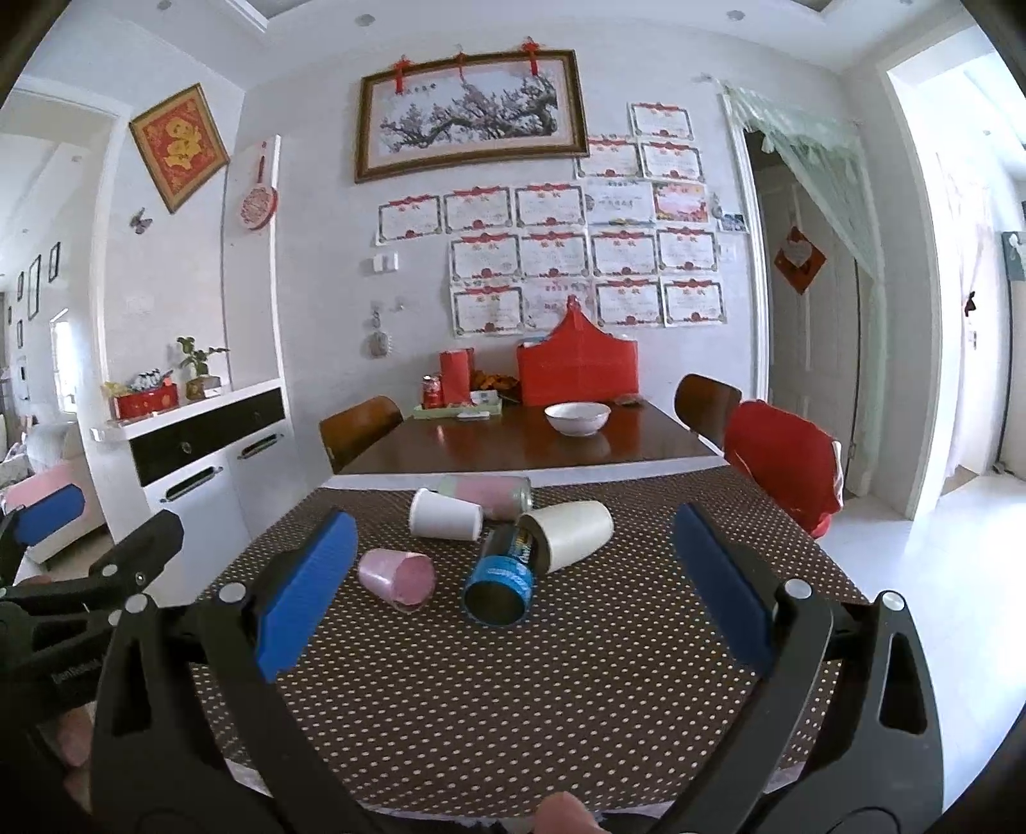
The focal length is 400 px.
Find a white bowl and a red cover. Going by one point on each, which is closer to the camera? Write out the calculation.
White bowl: pixel (589, 421), depth ≈ 97.6 cm
Red cover: pixel (578, 363), depth ≈ 133.9 cm
Compare the depths: 97.6 < 133.9
Answer: white bowl
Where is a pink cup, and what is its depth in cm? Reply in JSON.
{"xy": [401, 577], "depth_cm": 38.0}
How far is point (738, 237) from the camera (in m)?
1.410
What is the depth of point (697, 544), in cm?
9.9
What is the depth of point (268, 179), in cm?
142.4
